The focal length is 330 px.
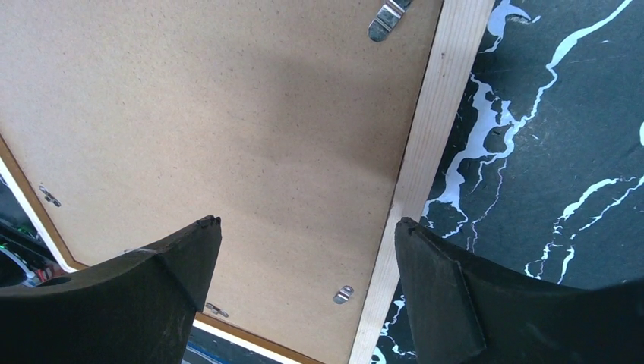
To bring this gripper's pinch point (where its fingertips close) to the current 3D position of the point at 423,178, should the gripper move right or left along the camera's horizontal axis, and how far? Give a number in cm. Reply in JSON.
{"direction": "right", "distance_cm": 5.6}

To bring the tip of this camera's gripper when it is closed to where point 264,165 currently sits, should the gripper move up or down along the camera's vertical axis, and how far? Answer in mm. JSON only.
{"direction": "up", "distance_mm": 29}

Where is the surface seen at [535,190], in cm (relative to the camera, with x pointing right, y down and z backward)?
(9.7, 0.2, -14.8)

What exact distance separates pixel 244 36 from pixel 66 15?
10.3 cm

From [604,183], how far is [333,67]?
0.126 m

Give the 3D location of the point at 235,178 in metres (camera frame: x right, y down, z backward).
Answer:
(-0.053, -0.004, -0.201)

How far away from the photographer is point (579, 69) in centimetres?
11.8

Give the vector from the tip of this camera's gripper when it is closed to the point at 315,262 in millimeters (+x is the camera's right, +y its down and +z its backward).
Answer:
(3, 34, -72)

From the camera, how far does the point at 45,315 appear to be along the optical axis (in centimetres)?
5.4

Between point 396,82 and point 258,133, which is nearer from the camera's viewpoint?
point 396,82

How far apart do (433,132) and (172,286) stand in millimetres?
115

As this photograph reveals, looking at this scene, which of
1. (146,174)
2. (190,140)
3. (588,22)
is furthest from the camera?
(146,174)

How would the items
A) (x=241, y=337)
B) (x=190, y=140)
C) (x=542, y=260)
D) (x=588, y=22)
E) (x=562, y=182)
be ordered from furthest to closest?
(x=241, y=337), (x=190, y=140), (x=542, y=260), (x=562, y=182), (x=588, y=22)

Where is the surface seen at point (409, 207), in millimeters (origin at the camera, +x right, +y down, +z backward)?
(44, 11, -167)

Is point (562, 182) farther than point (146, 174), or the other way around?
point (146, 174)

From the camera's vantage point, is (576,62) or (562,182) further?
(562,182)

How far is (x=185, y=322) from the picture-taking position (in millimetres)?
110

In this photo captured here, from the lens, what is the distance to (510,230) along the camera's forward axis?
0.164m

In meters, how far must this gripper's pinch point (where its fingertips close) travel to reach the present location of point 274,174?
0.053

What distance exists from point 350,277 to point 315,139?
9.9 centimetres

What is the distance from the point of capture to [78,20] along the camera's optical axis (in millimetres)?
170

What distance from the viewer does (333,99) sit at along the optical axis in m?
0.156

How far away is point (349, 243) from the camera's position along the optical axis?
0.666 ft

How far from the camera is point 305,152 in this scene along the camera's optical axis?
0.582ft

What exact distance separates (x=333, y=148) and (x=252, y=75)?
2.11 inches

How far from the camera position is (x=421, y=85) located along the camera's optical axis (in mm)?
136

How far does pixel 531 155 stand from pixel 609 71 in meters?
0.039
